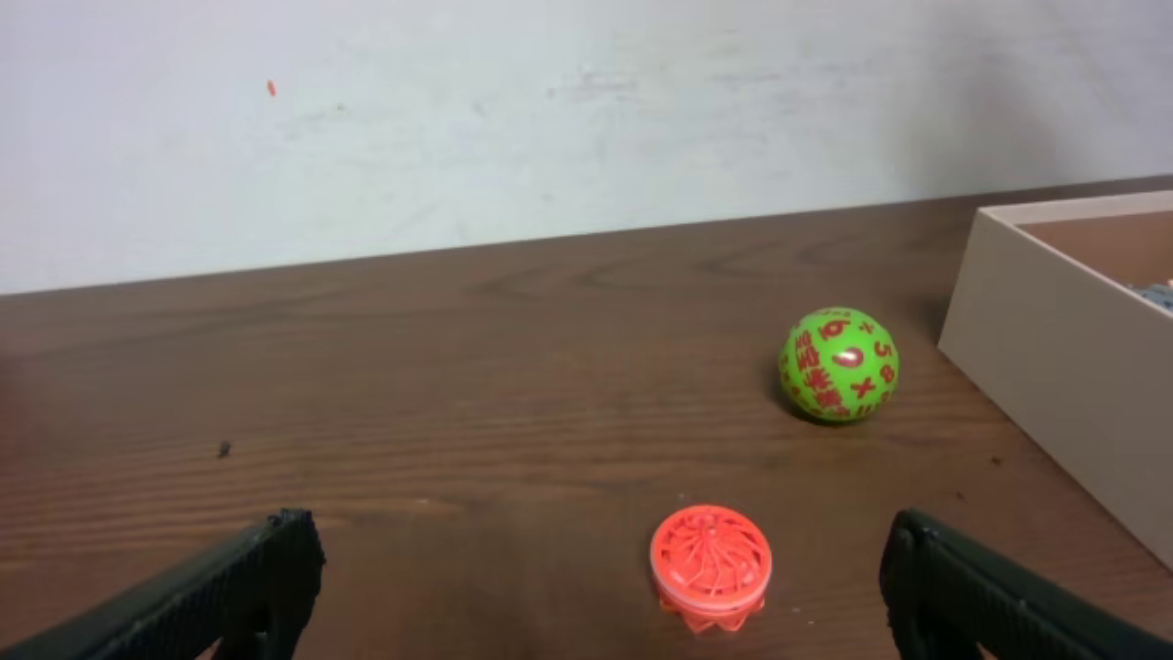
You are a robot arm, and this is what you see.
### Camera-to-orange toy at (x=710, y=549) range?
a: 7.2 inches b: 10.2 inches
b: 10.2 inches

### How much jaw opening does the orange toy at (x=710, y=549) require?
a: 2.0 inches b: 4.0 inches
a: 2.0 inches

